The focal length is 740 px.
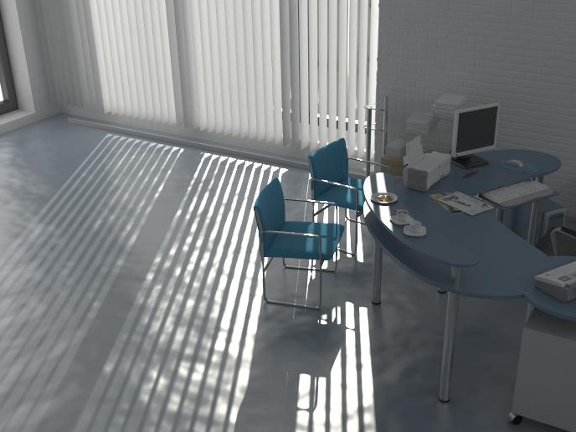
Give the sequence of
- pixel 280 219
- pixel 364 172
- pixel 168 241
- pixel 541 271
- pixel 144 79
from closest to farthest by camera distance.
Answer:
pixel 541 271 < pixel 280 219 < pixel 168 241 < pixel 364 172 < pixel 144 79

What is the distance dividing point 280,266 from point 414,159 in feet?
4.27

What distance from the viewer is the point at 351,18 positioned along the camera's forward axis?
254 inches

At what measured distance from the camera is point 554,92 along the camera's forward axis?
5740 millimetres

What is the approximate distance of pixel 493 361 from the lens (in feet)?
14.3

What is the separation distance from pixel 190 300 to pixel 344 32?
2.94 meters

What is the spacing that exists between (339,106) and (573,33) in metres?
2.16

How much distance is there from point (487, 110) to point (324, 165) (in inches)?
51.5

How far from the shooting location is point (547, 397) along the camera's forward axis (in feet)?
12.1

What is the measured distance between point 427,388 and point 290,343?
2.97ft

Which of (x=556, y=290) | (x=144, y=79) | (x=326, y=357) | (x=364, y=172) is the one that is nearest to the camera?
(x=556, y=290)

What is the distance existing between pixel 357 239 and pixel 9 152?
13.5 ft

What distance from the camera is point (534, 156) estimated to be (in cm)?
529

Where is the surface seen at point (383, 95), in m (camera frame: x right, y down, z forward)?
(0.84, -1.06, 6.51)

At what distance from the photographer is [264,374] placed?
4.30 metres

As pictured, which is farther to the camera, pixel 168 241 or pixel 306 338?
pixel 168 241

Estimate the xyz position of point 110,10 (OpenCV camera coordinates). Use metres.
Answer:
(-1.84, -2.13, 7.84)

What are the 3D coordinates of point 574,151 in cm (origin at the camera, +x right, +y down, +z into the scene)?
(229, -52, 583)

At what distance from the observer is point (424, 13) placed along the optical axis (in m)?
6.04

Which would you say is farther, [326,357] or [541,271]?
[326,357]

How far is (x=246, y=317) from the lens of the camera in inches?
191

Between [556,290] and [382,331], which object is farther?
[382,331]

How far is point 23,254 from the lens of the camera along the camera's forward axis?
5730 mm
